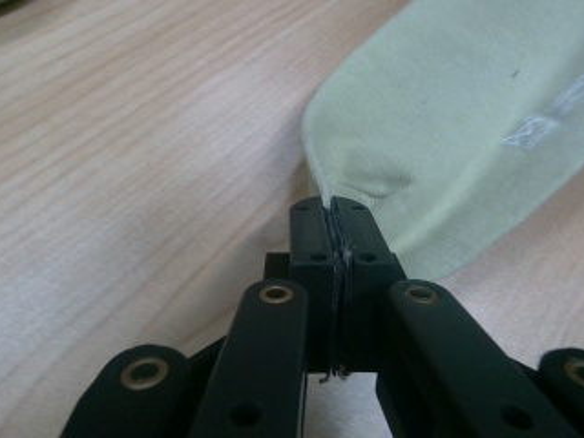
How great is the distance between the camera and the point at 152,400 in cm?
5.3

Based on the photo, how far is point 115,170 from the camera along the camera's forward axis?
115 millimetres

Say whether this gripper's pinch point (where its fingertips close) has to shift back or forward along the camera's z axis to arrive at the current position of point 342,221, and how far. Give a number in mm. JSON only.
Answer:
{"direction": "back", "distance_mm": 24}

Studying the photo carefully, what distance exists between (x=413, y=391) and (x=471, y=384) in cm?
1.4

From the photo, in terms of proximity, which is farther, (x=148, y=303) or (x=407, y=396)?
(x=148, y=303)

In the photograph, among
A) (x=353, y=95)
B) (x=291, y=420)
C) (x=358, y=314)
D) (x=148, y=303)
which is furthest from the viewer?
(x=353, y=95)

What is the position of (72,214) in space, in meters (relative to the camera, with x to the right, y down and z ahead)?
(-0.060, -0.001, 0.108)

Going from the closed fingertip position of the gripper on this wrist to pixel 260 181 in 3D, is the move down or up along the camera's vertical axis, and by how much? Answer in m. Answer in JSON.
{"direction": "up", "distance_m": 0.019}

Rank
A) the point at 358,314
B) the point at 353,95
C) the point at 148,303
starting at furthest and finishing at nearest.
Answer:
1. the point at 353,95
2. the point at 148,303
3. the point at 358,314

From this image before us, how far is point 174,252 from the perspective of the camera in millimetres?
108

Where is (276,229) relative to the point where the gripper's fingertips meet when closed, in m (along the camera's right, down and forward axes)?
(-0.013, -0.005, 0.001)

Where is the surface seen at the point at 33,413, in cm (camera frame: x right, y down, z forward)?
(-5.8, 4.4, 8.8)

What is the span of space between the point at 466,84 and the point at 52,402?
0.490ft

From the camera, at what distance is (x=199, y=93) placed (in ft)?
0.42

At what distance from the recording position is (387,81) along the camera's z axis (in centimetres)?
12.8

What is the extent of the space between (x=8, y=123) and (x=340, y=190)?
0.326 feet

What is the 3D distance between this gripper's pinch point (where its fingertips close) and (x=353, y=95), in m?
0.05

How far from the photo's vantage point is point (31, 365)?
0.09 m

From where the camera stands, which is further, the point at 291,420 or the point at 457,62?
the point at 457,62

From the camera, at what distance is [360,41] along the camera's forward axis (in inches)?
5.89

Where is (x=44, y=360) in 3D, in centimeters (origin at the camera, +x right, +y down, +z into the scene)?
(-5.9, 3.4, 9.3)

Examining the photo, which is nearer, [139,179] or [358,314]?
[358,314]

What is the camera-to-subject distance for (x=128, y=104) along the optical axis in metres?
0.12

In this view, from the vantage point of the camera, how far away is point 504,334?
4.40 inches

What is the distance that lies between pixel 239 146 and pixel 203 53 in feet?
0.13

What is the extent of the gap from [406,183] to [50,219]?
98 millimetres
